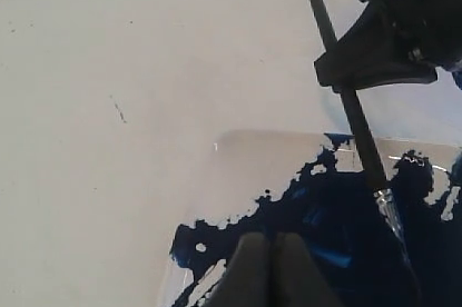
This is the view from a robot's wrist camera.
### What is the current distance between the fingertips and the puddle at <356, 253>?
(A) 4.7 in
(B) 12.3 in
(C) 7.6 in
B

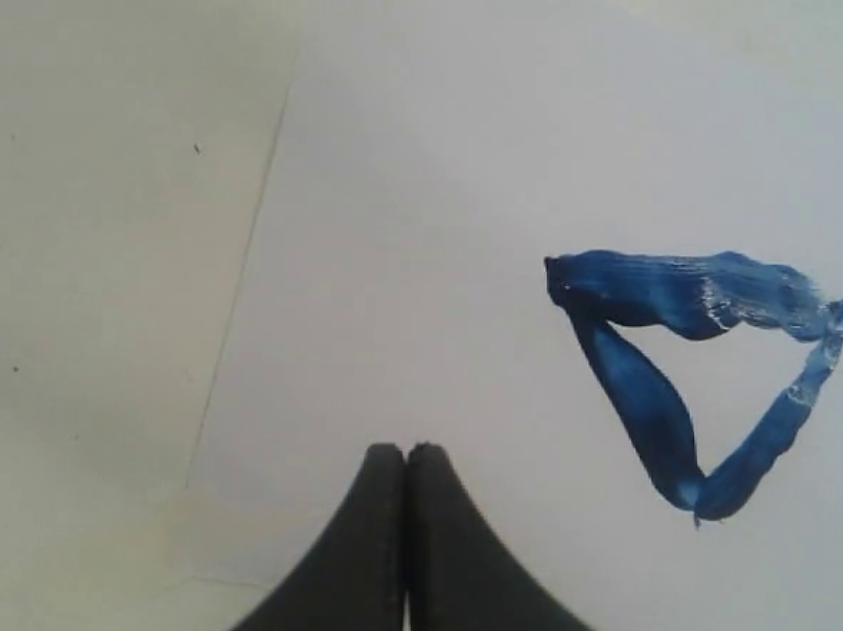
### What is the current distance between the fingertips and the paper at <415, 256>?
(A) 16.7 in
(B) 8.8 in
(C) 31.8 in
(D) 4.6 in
D

